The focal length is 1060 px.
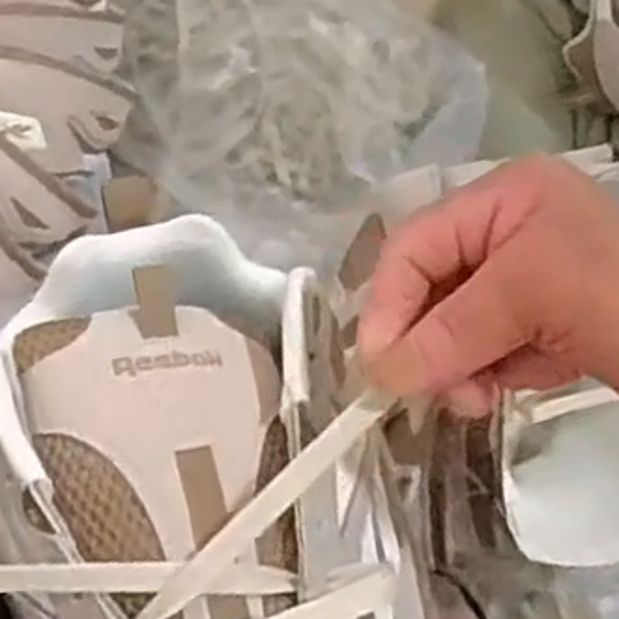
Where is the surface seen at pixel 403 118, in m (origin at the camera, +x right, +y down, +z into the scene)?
(0.066, -0.134, 0.741)

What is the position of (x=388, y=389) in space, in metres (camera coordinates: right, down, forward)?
(0.021, 0.021, 0.288)

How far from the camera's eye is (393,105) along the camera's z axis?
0.738m

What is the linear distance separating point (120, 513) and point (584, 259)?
0.462 feet

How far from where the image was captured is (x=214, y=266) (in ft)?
1.233

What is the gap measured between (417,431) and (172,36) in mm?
336

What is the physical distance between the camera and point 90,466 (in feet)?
0.979

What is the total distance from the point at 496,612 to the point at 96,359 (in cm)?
44.0

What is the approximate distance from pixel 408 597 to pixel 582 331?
0.401 feet

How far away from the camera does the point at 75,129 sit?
2.016ft

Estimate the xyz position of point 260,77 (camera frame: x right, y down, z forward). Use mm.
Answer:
(-34, -163, 733)

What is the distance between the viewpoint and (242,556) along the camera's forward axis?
297 millimetres

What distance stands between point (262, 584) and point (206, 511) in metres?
0.025

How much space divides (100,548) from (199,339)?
6.9cm

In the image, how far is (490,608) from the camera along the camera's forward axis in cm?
67.9

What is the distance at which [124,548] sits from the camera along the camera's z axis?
293mm

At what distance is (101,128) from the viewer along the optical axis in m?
0.629

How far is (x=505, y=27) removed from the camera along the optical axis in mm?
747
